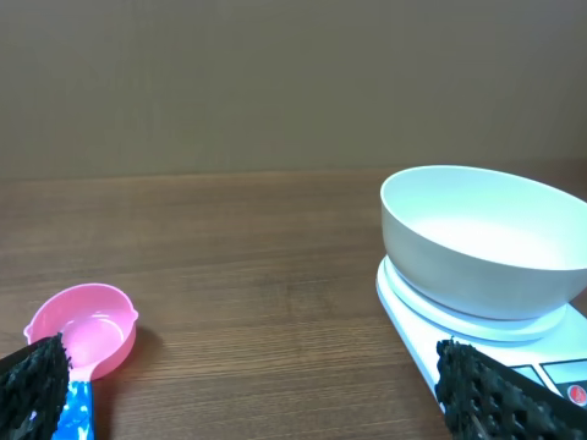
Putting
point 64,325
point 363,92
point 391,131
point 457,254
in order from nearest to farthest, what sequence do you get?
point 457,254
point 64,325
point 363,92
point 391,131

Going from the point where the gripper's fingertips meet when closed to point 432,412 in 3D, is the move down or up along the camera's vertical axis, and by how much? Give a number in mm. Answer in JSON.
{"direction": "down", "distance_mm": 98}

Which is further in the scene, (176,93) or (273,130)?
(273,130)

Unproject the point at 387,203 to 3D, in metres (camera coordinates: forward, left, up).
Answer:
(0.343, -0.078, 0.014)

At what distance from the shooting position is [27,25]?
472 mm

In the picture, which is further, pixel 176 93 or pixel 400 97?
pixel 400 97

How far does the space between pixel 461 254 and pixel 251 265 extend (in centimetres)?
21.2

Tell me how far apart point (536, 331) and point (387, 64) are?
1.369 ft

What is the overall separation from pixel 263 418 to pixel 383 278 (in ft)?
0.54

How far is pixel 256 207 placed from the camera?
52.1 centimetres

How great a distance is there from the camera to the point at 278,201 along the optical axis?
0.54 meters

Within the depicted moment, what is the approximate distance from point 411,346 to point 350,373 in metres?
0.05

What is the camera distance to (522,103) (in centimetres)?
65.2

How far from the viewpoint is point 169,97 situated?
21.65 inches

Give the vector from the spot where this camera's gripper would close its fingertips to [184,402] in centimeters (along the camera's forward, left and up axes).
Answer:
(17.4, 6.7, -9.3)

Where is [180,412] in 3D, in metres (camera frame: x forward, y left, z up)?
(0.262, 0.077, -0.131)

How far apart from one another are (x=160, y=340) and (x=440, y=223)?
282 millimetres

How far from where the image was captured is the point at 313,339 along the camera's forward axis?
329mm

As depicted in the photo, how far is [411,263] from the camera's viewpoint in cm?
30.2

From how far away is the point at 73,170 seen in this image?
577 millimetres

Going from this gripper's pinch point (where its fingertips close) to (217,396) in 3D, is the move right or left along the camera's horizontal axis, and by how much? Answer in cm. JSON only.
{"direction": "left", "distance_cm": 4.5}

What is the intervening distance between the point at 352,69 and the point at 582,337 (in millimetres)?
424

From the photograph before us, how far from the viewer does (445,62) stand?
59.7 centimetres

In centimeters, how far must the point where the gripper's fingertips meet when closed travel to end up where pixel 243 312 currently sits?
26.2

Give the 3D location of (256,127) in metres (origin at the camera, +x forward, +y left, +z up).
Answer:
(0.596, 0.057, 0.139)

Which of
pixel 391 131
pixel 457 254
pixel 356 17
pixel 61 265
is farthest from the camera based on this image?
pixel 391 131

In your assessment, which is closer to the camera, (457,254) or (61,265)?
(457,254)
